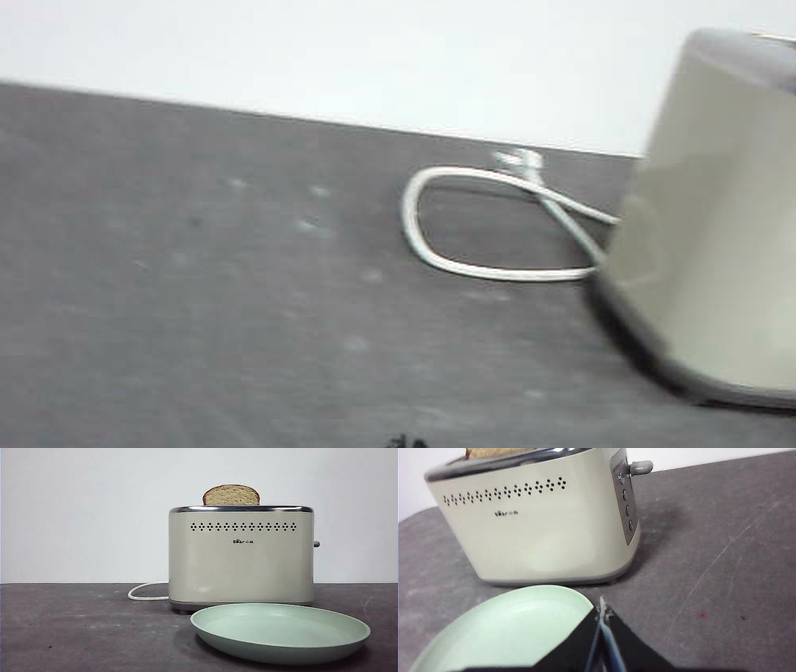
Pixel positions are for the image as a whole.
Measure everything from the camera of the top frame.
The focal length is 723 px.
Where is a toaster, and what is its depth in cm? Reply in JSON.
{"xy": [764, 245], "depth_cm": 36.0}
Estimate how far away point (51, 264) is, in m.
0.42
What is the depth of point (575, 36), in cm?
76.5
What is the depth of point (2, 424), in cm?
30.4
